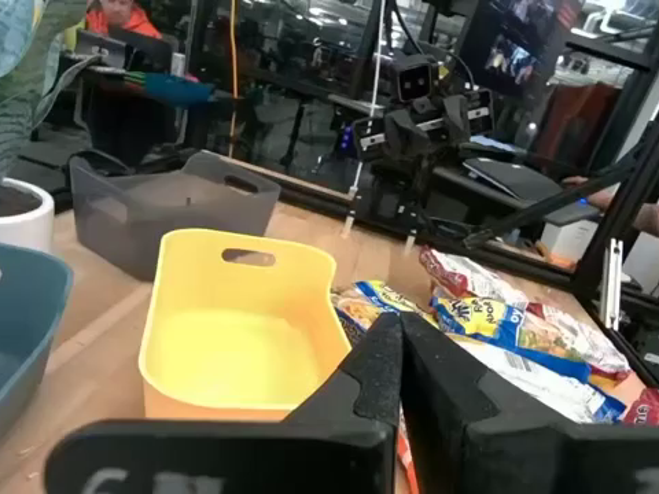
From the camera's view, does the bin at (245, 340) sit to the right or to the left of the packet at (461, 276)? Left
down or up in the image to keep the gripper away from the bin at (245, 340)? Up
